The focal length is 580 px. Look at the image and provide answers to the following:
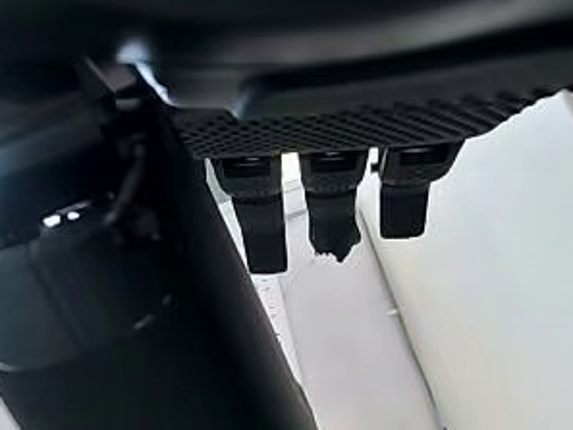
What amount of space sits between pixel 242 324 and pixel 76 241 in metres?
0.02

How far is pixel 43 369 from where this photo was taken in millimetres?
63

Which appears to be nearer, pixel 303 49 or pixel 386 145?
pixel 303 49

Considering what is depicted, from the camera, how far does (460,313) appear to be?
15.62 inches

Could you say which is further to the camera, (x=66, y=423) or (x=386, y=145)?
(x=386, y=145)

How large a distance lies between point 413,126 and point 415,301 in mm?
492

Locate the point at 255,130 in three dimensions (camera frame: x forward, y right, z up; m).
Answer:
(0.084, -0.004, 0.011)

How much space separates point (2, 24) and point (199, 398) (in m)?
0.04

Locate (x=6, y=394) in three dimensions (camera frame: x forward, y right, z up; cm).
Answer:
(6.5, -3.3, -2.1)

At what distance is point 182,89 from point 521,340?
0.29m

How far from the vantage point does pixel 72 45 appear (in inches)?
2.20

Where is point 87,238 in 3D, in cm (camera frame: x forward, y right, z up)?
(6.0, -2.1, -0.3)

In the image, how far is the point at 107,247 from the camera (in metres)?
0.06

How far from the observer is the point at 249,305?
7.5cm

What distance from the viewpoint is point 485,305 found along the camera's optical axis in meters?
0.35

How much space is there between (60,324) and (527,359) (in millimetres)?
297

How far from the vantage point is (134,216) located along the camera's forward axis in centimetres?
6.3

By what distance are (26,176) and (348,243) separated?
145mm

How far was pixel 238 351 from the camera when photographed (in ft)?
0.23

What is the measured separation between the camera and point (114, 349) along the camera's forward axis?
0.06 metres
